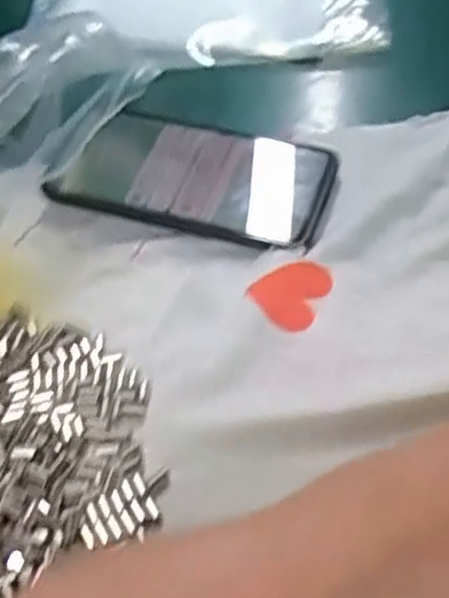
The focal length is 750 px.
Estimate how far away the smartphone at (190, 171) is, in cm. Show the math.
Opposite edges: (77, 156), (326, 204)
Real size across the line of sight ≈ 14.8 cm
Size in the image = √((326 - 77)² + (204 - 156)²) = 254 px
Distance = focal length · real size / size in the image = 750 · 14.8 / 254 = 43.7 cm
